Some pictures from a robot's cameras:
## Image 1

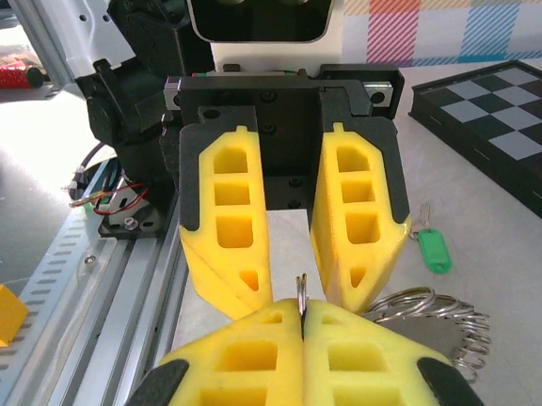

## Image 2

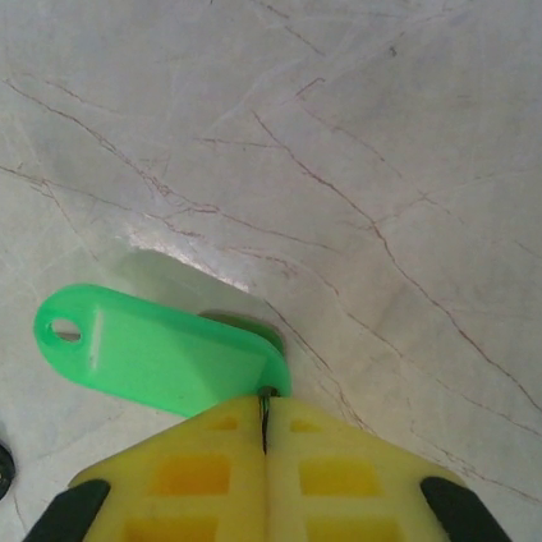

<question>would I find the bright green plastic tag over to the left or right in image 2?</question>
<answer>Left</answer>
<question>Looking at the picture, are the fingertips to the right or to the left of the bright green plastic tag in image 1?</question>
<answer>Left</answer>
